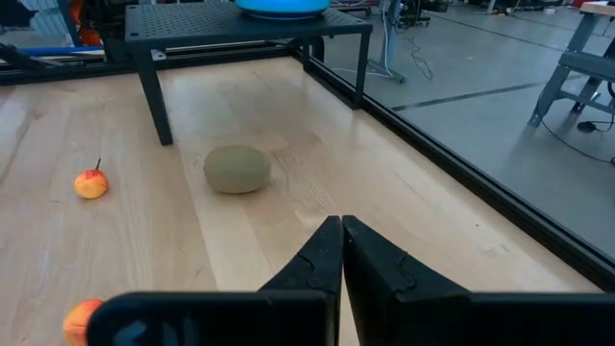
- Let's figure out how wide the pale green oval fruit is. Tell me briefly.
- roughly 7.0 cm
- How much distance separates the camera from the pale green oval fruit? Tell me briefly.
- Looks like 32.7 cm.
